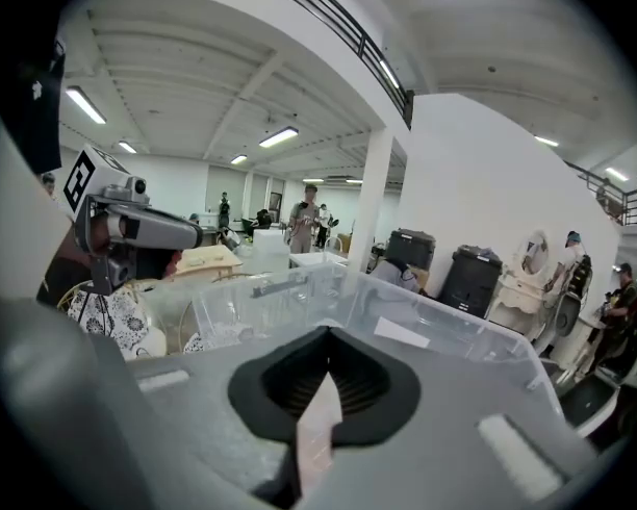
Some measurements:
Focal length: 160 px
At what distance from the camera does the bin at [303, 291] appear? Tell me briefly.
The camera sees the bin at [303, 291] at a depth of 0.47 m.
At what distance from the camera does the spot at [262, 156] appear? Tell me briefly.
The camera sees the spot at [262, 156] at a depth of 4.28 m.
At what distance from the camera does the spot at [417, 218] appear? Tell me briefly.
The camera sees the spot at [417, 218] at a depth of 2.20 m.
